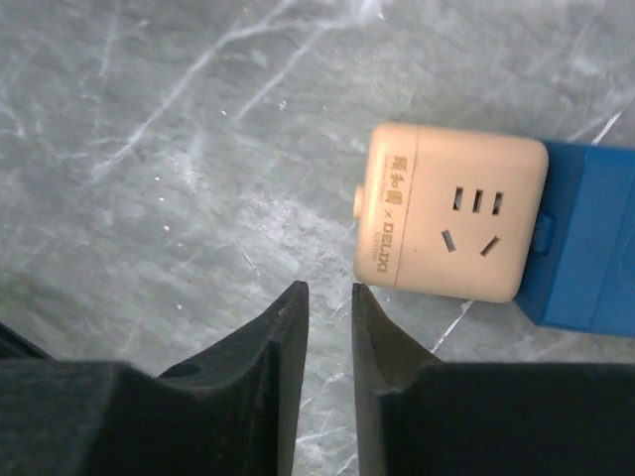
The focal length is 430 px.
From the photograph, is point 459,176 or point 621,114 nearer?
point 459,176

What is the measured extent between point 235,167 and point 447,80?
0.349 feet

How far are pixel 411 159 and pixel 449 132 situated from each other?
15 mm

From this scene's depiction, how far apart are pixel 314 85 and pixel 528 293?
0.13 meters

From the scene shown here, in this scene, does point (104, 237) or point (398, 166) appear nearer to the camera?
point (398, 166)

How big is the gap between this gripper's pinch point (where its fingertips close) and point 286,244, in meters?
0.07

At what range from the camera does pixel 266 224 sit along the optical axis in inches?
8.55

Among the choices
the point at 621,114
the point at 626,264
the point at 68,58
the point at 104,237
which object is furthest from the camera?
the point at 104,237

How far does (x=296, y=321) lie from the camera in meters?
0.12

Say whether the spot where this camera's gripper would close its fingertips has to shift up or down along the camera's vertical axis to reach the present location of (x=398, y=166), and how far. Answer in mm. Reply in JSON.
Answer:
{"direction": "up", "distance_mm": 41}

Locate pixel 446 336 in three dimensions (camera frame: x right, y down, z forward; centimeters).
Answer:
(6.4, 4.9, 21.0)

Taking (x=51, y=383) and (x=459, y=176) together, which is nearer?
(x=51, y=383)

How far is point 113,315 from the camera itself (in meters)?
0.25

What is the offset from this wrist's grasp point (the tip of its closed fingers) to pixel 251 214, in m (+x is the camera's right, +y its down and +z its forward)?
(-0.037, -0.030, 0.069)

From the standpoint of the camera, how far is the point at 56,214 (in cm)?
24.6

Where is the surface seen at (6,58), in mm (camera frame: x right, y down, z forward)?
(-159, -92, 228)

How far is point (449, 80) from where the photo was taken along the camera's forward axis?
181 mm

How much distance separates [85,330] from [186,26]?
0.18m

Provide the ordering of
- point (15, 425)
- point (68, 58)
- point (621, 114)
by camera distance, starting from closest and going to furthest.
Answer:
point (15, 425), point (621, 114), point (68, 58)

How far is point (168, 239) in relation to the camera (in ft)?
0.76

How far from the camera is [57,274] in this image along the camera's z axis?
25.6 centimetres

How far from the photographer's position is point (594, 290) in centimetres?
12.7

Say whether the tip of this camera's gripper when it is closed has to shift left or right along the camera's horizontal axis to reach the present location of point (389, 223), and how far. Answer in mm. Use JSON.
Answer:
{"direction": "right", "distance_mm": 20}

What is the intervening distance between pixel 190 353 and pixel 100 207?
94 millimetres

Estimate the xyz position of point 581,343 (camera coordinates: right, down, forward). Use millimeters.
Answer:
(125, 50, 195)

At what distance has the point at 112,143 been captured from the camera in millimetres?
226

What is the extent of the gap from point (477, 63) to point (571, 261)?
0.10 m
